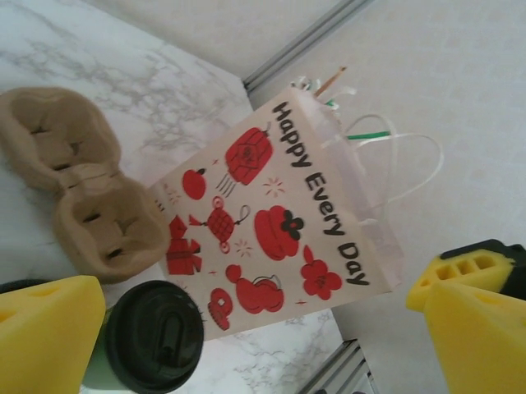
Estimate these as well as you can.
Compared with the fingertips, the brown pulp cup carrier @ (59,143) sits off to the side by 9.2 in to the left.
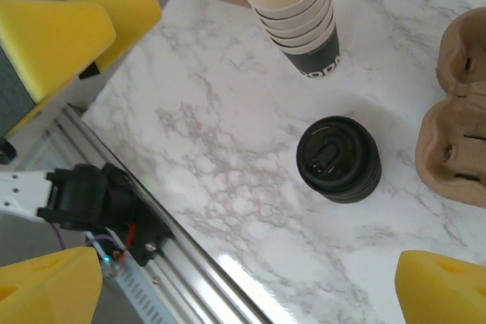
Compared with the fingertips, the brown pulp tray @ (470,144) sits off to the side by 9.5 in to the right.
